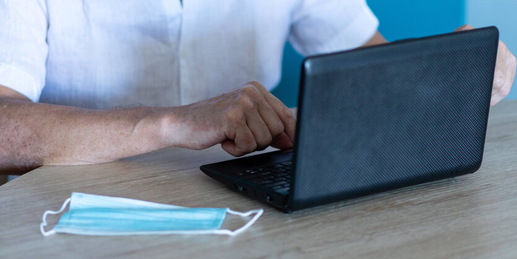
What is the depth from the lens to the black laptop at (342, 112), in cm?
118.3
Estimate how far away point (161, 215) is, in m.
1.199
